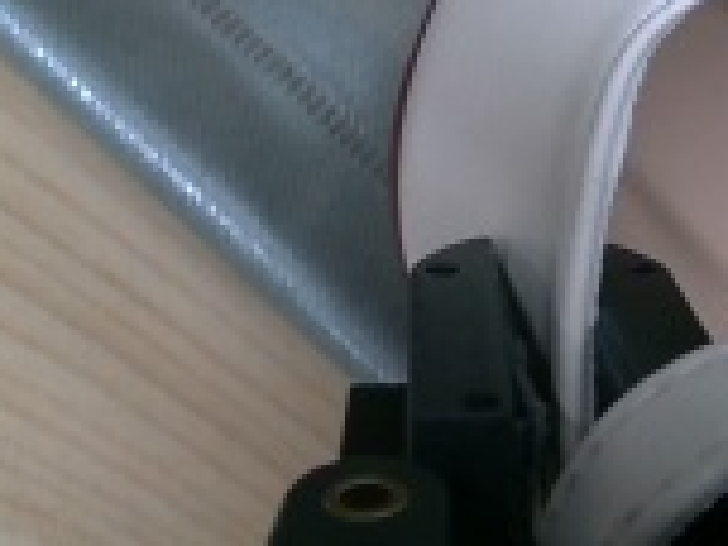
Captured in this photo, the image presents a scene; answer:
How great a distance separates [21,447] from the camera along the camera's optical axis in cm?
14.6

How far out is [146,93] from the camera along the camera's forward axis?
156 mm

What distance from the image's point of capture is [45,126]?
155 millimetres

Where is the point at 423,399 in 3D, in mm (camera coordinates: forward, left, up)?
(81, -5, -10)

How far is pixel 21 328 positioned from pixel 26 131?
0.094ft

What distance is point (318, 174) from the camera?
160 millimetres

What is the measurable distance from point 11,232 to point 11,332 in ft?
0.047

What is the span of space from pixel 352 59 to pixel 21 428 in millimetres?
73

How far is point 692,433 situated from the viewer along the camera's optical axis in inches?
2.94

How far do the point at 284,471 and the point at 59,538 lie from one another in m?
0.031

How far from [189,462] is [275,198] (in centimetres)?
4.0

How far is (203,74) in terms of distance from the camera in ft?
0.522

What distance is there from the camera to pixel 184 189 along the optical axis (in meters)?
0.155

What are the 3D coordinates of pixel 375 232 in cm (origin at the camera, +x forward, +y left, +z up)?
(16.0, -0.2, 0.6)

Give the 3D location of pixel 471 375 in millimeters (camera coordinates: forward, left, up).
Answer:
(84, -9, -8)

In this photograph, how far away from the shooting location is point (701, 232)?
0.168 m

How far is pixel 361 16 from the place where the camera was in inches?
6.56

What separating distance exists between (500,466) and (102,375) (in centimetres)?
8.6
